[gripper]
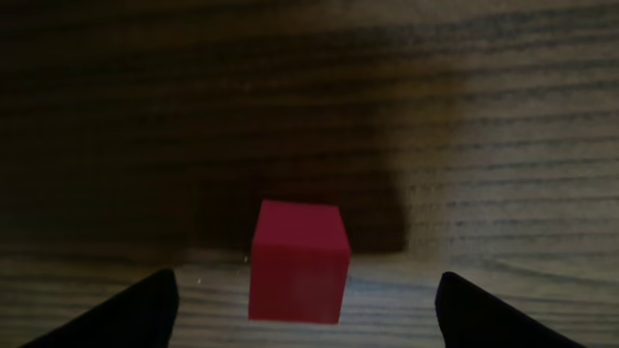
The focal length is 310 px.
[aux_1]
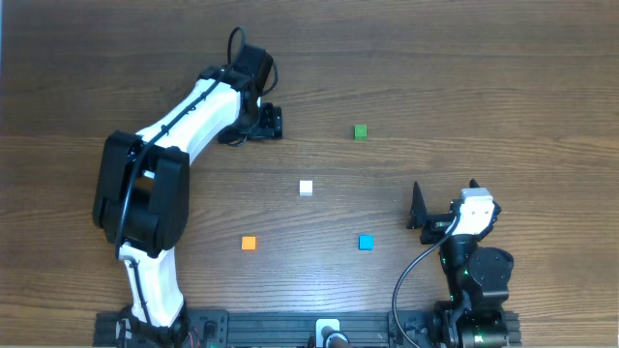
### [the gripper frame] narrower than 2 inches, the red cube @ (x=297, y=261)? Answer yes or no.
Yes

